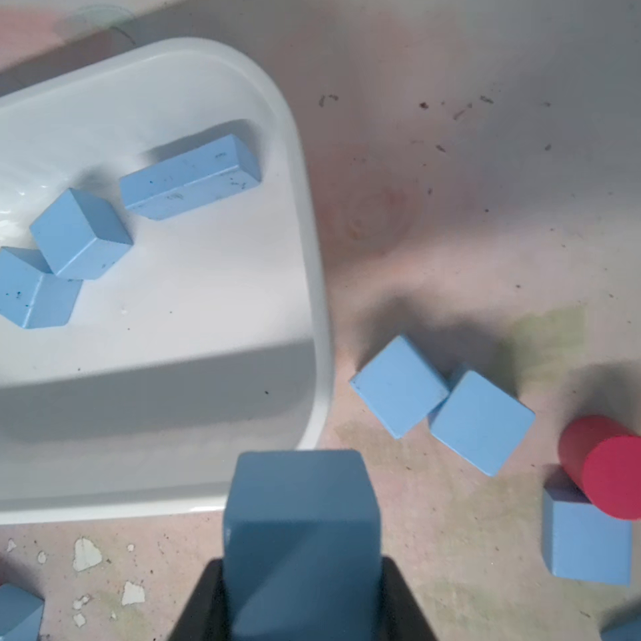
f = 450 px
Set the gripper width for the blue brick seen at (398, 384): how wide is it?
2.9 cm
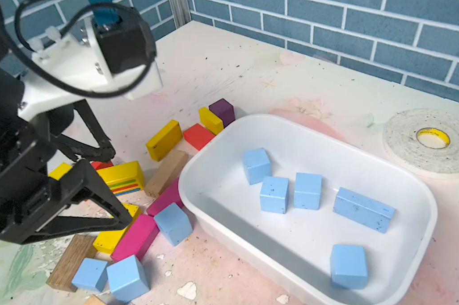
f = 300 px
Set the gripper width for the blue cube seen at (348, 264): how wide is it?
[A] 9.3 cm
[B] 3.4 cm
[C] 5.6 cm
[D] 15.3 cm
B
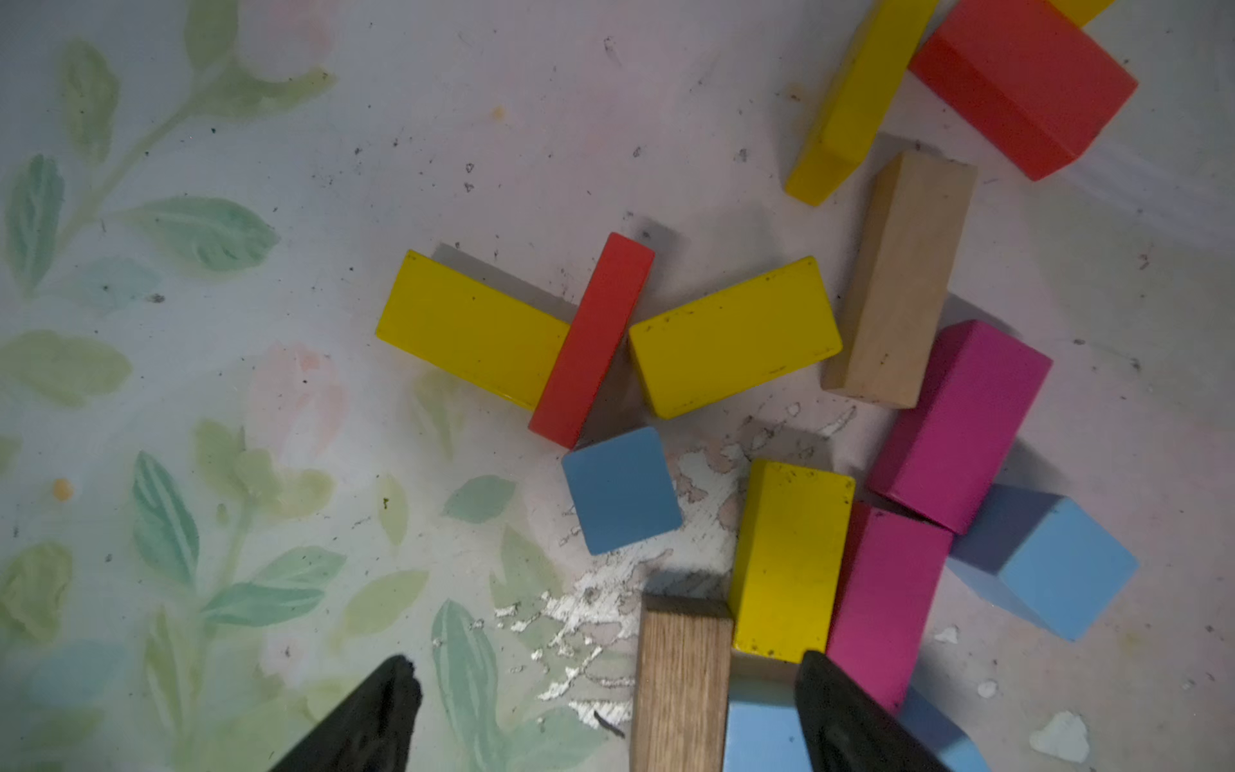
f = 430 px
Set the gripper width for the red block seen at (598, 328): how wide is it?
1.5 cm
